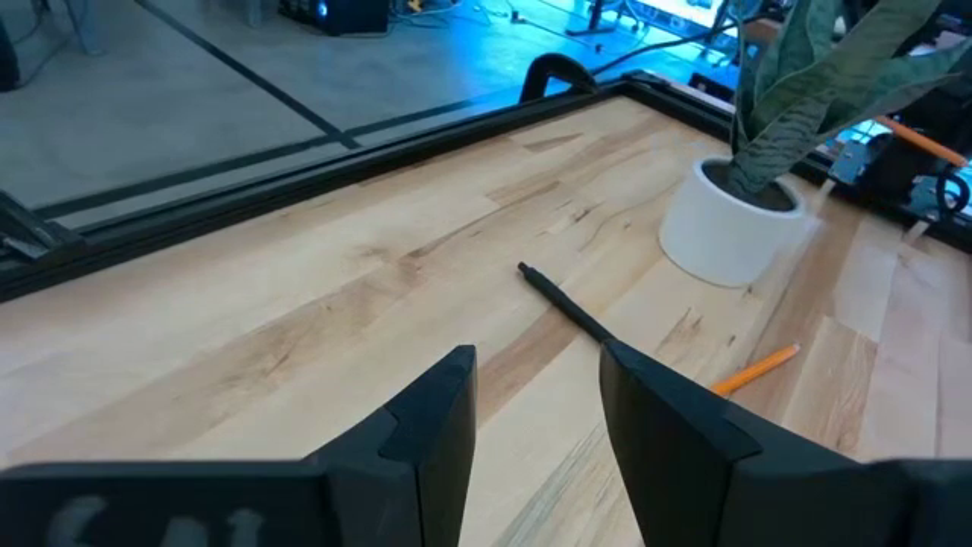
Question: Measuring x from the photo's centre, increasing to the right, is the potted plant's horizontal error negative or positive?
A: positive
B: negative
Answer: A

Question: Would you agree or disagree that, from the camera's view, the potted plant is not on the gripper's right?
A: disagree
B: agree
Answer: A

